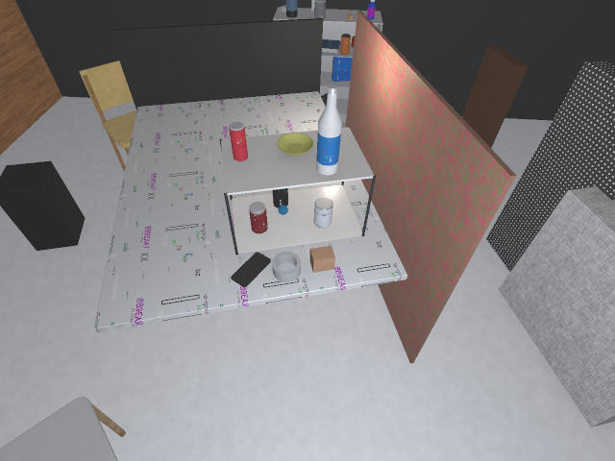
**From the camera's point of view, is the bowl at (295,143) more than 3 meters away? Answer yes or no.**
no

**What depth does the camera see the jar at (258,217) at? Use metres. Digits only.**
1.42

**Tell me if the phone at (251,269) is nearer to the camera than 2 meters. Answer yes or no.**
yes

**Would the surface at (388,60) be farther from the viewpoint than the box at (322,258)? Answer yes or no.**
yes

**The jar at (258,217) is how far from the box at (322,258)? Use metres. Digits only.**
0.30

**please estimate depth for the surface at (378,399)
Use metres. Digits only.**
1.92

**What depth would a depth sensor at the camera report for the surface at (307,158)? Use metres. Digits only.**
1.35

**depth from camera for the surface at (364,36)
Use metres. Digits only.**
2.03

